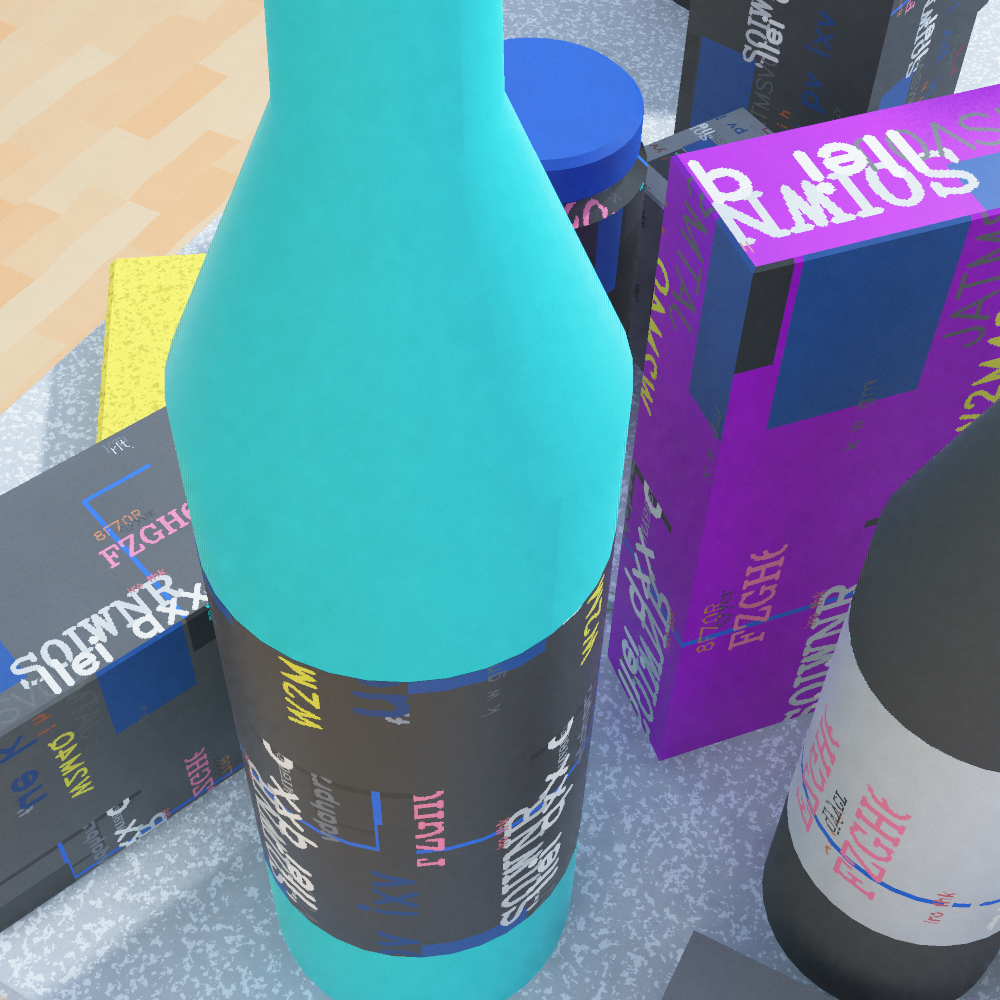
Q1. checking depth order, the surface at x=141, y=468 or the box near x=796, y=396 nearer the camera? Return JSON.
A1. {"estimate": "box near x=796, y=396"}

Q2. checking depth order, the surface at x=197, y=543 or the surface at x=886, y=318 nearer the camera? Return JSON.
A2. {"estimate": "surface at x=197, y=543"}

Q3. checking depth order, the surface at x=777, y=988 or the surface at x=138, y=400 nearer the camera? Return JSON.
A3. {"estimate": "surface at x=777, y=988"}

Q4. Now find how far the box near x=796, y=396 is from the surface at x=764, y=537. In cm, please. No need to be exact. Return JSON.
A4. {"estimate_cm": 5}

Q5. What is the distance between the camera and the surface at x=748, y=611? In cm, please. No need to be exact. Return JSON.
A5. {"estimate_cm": 37}

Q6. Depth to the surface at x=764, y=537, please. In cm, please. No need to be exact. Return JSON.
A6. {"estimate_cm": 35}

